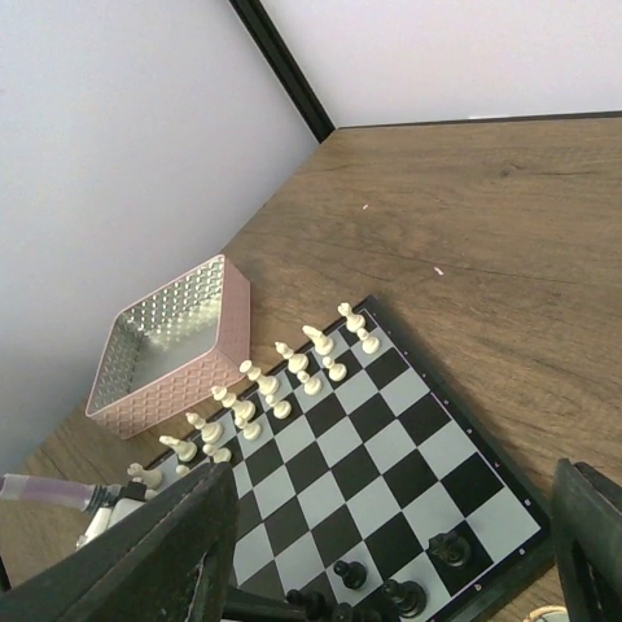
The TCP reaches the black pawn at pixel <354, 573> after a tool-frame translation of two centimetres left, twenty-one centimetres down and fourteen centimetres forward.
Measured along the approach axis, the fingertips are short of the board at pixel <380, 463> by twenty-one centimetres.
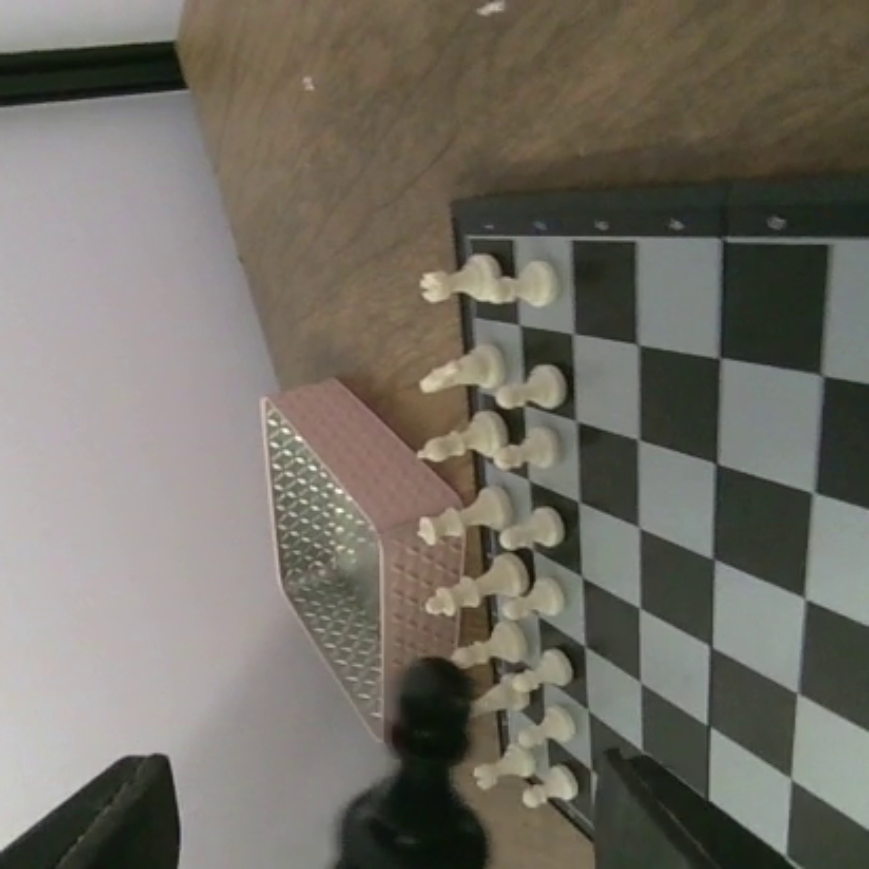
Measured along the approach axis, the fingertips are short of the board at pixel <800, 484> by thirteen centimetres.
